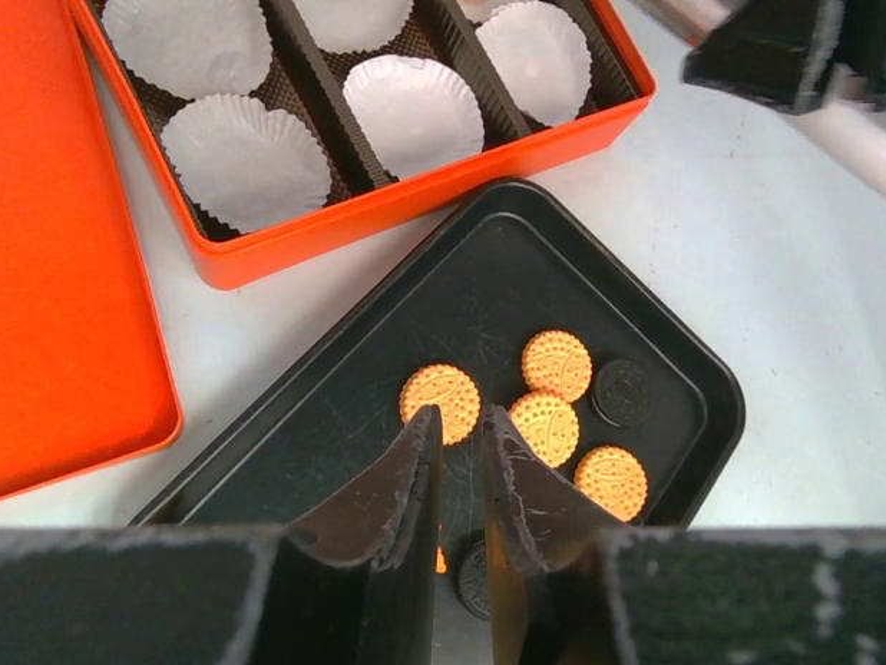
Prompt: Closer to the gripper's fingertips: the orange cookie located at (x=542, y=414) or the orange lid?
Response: orange cookie

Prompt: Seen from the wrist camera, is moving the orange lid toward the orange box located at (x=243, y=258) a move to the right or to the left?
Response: right

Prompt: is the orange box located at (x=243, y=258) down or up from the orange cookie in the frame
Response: up

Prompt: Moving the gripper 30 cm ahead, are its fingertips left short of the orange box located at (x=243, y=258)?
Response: nope

